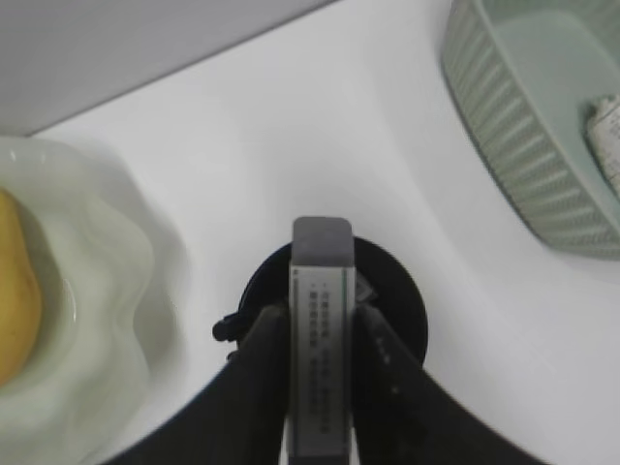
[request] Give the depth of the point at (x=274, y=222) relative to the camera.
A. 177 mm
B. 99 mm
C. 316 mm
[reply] C. 316 mm
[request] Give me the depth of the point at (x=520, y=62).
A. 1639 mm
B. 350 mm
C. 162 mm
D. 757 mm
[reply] B. 350 mm
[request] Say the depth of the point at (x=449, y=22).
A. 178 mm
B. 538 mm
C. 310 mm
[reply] C. 310 mm
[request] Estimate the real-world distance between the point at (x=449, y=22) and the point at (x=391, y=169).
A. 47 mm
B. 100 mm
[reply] B. 100 mm
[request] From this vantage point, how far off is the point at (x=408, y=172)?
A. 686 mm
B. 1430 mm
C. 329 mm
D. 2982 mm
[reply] C. 329 mm
